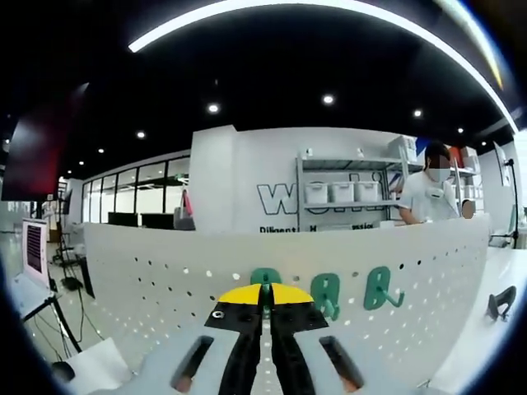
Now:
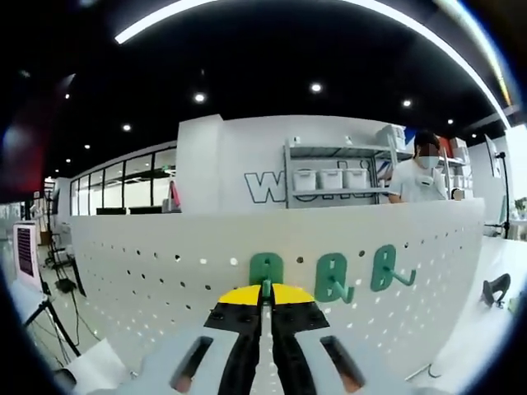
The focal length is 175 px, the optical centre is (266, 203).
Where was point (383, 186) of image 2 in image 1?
[394, 198]
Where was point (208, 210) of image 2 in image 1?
[220, 220]
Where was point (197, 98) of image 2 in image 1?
[210, 108]
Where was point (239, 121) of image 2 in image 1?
[253, 132]
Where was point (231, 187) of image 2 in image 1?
[244, 198]
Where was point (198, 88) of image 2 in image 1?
[212, 98]
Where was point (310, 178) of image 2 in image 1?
[322, 191]
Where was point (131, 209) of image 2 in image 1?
[143, 215]
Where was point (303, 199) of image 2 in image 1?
[315, 212]
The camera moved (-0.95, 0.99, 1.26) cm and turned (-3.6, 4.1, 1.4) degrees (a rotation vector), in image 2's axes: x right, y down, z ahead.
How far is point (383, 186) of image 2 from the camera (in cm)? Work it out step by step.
Same point in image 1: (394, 198)
Lens distortion: too large to triangulate
Depth by eye ≈ 199.4 cm
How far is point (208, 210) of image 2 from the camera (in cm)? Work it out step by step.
Same point in image 1: (220, 220)
Lens distortion: small
Without the rotation = (220, 220) rotated by (3.6, -4.1, -1.4) degrees = (207, 210)
Parallax in x = 207 − 208 = -1 px, too small to triangulate
Depth by eye ≈ 234.9 cm
